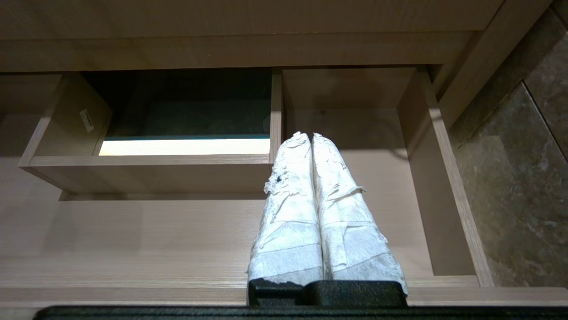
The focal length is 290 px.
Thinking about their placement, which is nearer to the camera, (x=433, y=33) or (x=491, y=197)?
(x=433, y=33)

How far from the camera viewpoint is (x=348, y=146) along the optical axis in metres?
0.593

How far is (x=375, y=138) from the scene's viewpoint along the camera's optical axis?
60.0cm

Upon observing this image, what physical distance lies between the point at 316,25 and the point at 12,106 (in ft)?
2.266

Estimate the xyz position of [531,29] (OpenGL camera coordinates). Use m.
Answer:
(0.363, 0.197, -0.415)

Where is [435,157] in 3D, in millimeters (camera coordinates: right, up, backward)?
(246, 9, -463)

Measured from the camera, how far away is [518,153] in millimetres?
450

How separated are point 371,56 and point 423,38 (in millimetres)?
77

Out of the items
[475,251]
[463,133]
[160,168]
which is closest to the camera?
[475,251]

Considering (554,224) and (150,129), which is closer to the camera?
(554,224)

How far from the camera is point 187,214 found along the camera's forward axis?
0.533 meters

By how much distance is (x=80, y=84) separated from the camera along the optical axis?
565mm

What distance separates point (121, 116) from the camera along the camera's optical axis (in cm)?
69.5

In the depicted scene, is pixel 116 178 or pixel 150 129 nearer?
pixel 116 178

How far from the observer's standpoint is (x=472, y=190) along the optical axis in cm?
56.0

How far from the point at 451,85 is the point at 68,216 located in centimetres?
74.4

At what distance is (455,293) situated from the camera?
284 millimetres

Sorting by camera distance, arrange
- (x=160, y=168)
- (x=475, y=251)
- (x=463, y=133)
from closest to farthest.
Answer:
(x=475, y=251), (x=160, y=168), (x=463, y=133)

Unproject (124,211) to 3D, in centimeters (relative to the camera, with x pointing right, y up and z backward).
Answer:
(-30.5, -9.2, -53.8)

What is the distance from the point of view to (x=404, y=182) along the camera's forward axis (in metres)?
0.550

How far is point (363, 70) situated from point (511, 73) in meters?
0.234

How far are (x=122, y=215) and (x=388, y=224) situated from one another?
494mm

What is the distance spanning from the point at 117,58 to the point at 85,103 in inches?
7.53
